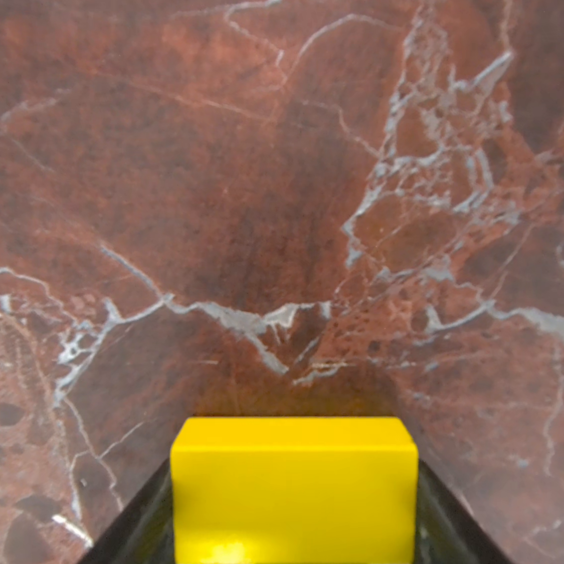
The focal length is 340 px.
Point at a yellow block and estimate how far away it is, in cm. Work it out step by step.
Position in the image: (293, 491)
Edge pixels: (173, 491), (415, 491)
Size in the image = 415 - 173 = 242 px
Physical size ≈ 5.9 cm
Distance = focal length · physical size / size in the image = 340 · 5.9 / 242 = 8.3 cm
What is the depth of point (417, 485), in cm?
8.2
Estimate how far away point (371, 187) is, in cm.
9.1
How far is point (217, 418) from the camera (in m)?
0.09
